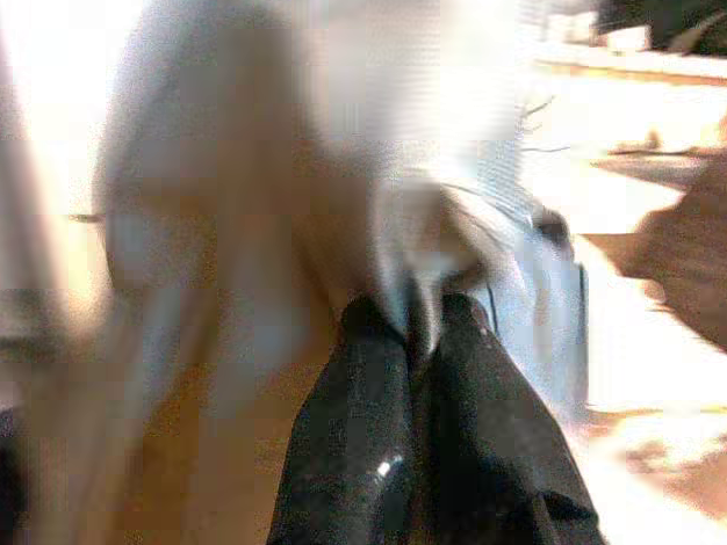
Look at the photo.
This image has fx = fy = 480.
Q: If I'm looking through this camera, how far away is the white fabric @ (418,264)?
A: It's about 75 millimetres away.
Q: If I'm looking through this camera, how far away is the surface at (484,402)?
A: It's about 63 millimetres away.
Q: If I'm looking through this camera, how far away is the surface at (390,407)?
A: It's about 62 millimetres away.
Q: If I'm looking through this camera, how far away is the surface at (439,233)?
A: It's about 76 millimetres away.
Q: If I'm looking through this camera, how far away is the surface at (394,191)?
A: It's about 72 millimetres away.
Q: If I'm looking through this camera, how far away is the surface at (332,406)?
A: It's about 63 millimetres away.
